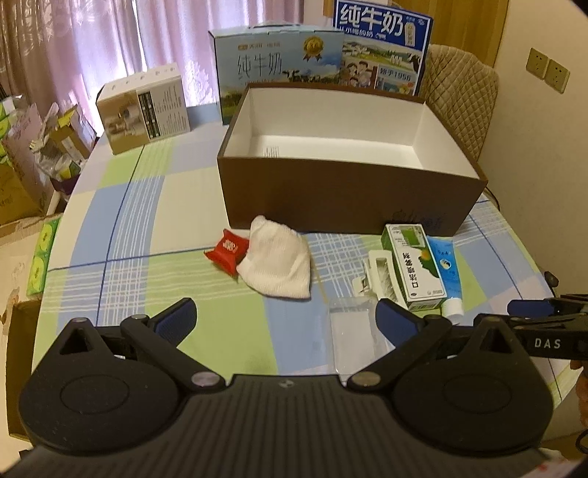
Q1. Is the spot at column 421, row 283 more than 6.6 inches from where the picture was taken?
A1. Yes

Q2. Roughly how far is the open brown box at pixel column 349, row 199 from the quilted chair at pixel column 459, row 96 in the actual scene?
A2. ~28.0 inches

Q3. From where this photo was taken, how far away is the quilted chair at pixel column 459, row 96?
A3. ~26.1 inches

Q4. Tell me the distance from the viewpoint to the red packet at pixel column 228, row 250.
A4. ~12.6 inches

Q5. Estimate the distance between the camera and the open brown box at pixel column 349, row 199.
A5. ~12.5 inches

Q6. How far into the scene is the small white box at pixel column 147, row 107, counting from the camera?
A6. ~17.5 inches

